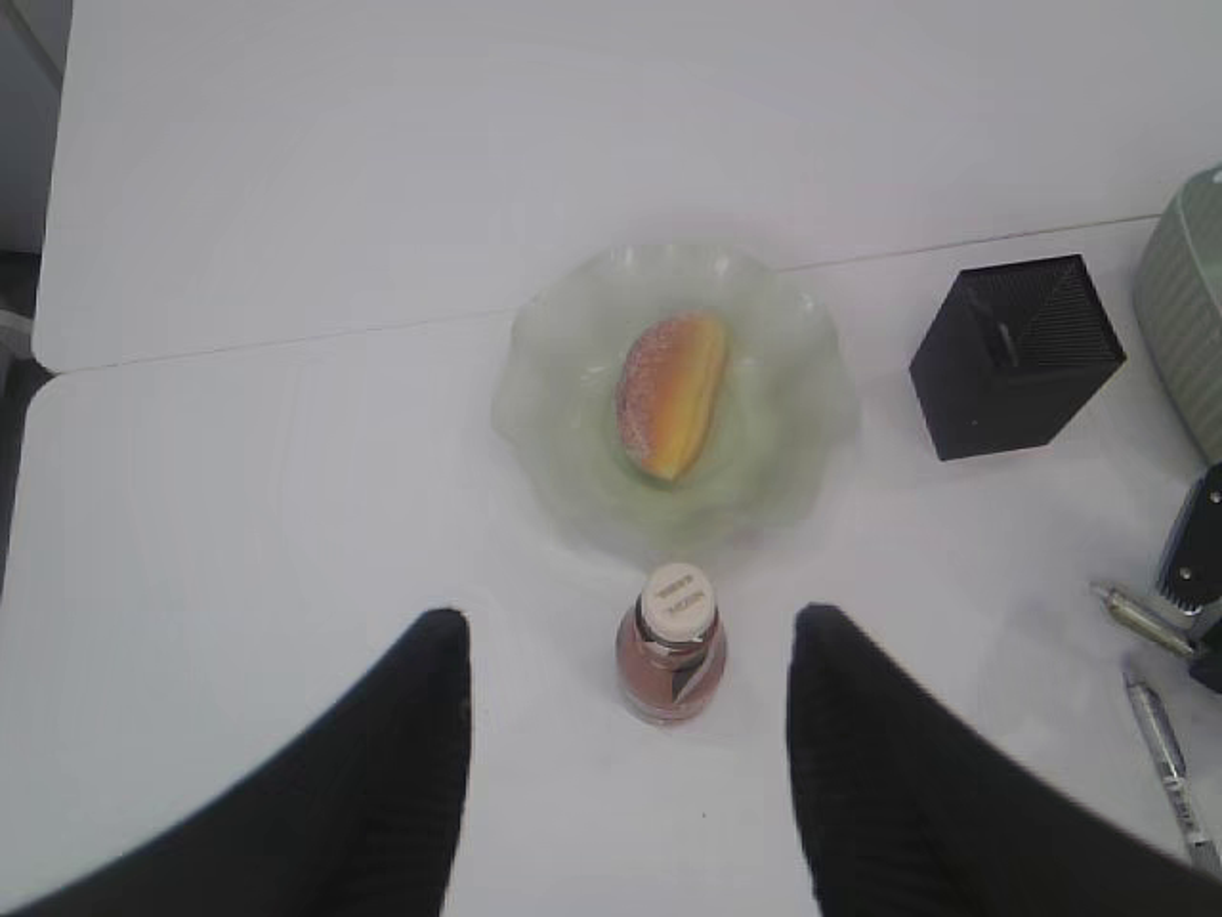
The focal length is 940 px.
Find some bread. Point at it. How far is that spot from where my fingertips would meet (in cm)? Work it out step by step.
Where the fingertips would meet: at (630, 674), depth ≈ 12.0 cm
Bread: at (676, 362), depth ≈ 56.6 cm
Forward = object depth - fingertip depth = 56.6 - 12.0 = 44.6 cm
Right of the fingertips ≈ 3.6 cm
Down from the fingertips ≈ -7.1 cm
Total distance = sqrt(forward^2 + right^2 + down^2) = sqrt(44.6^2 + 3.6^2 + (-7.1)^2) = 45.3 cm
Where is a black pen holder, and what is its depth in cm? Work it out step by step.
Pixel: (1020, 344)
Edge pixels: (911, 372), (1118, 340)
Apparent size = sqrt((1118 - 911)^2 + (372 - 340)^2) = 209 px
Actual size ≈ 12.6 cm
Distance = focal length * actual size / apparent size = 940 * 12.6 / 209 = 56.7 cm
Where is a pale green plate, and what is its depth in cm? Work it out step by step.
Pixel: (787, 405)
Edge pixels: (537, 490), (822, 307)
Apparent size = sqrt((822 - 537)^2 + (490 - 307)^2) = 339 px
Actual size ≈ 21.3 cm
Distance = focal length * actual size / apparent size = 940 * 21.3 / 339 = 59.1 cm
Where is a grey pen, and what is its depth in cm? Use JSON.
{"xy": [1148, 705], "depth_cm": 52.3}
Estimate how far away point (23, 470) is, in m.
0.613
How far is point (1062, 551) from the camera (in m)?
0.571
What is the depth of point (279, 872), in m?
0.066
